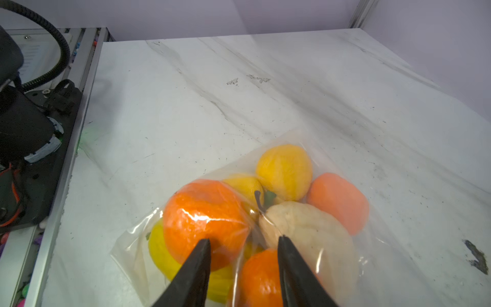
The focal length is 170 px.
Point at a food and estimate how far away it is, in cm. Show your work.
Position in the image: (283, 170)
Edge pixels: (263, 153), (309, 185)
Size in pixels = √((309 − 263)² + (185 − 153)²) = 56 px
True size ≈ 5.5 cm
Depth = focal length × true size / size in pixels = 170 × 5.5 / 56 = 16.7 cm
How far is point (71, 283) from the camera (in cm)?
15.3
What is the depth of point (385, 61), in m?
0.438
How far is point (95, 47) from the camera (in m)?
0.357
